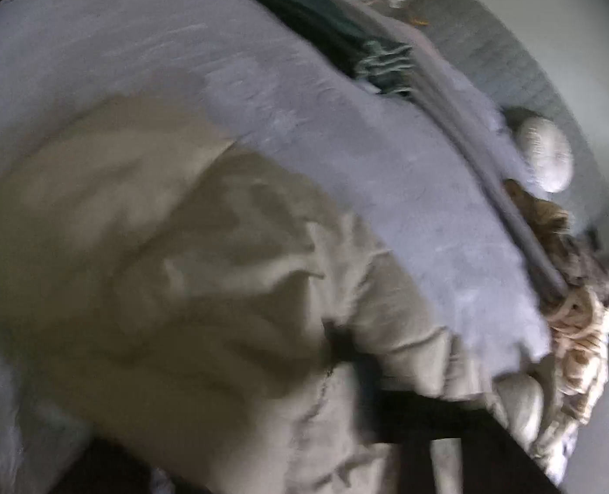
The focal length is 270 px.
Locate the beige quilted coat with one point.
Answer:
(172,293)

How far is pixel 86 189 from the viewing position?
0.260ft

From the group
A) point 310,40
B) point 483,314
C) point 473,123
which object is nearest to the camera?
point 483,314

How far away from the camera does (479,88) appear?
976mm

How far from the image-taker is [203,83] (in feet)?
0.443

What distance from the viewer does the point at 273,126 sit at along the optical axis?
148 millimetres

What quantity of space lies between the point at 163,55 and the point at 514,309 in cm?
46.8

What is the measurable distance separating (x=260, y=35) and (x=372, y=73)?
0.197m

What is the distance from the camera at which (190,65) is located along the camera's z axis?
137 mm

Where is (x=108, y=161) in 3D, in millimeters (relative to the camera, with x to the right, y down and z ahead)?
(-83, -38, 88)

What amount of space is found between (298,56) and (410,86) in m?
0.305

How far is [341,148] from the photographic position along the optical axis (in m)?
0.177

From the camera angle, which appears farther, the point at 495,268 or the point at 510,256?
the point at 510,256

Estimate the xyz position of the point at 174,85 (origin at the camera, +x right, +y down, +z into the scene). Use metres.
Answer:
(-0.075, -0.095, 0.123)

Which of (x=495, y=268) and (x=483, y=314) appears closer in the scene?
(x=483, y=314)

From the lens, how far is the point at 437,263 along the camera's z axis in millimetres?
188

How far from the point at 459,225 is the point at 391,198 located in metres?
0.127

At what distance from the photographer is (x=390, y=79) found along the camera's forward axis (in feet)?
1.200
